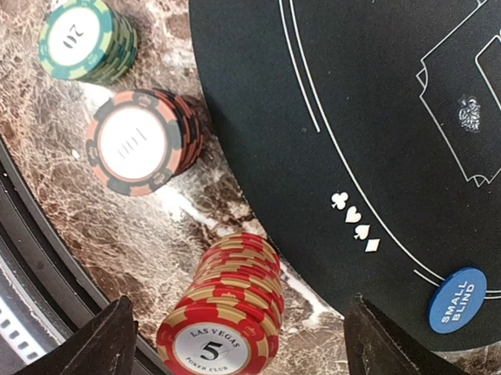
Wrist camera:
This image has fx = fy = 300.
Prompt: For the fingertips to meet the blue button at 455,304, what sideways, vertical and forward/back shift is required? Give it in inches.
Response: 5.4 inches right; 2.1 inches down; 1.1 inches forward

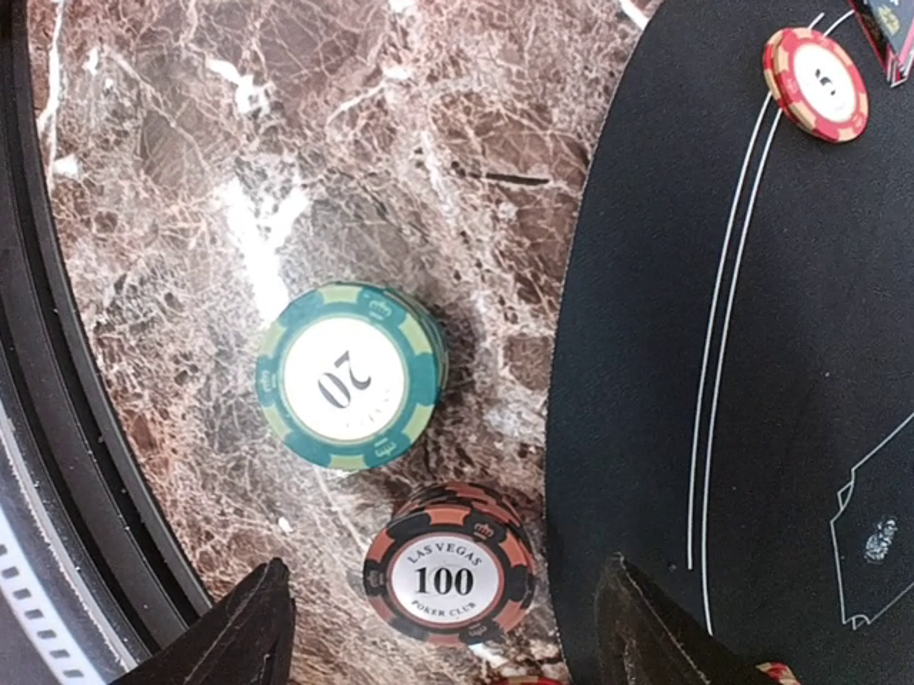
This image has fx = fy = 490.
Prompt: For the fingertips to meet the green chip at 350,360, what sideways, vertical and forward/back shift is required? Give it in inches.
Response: 0.8 inches left; 1.6 inches up; 1.0 inches forward

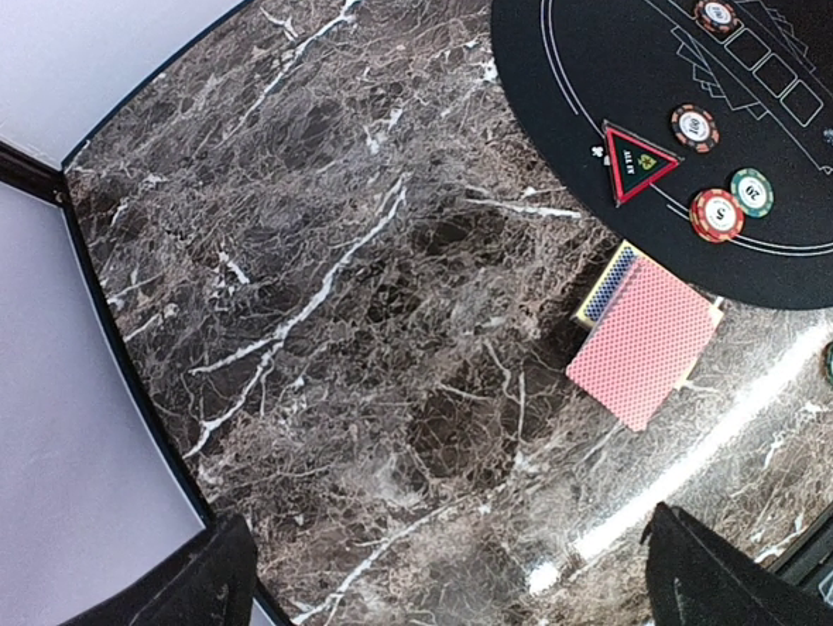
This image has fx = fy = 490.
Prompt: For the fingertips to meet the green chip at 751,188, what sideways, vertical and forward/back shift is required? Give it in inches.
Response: 9.5 inches right; 1.1 inches up; 10.4 inches forward

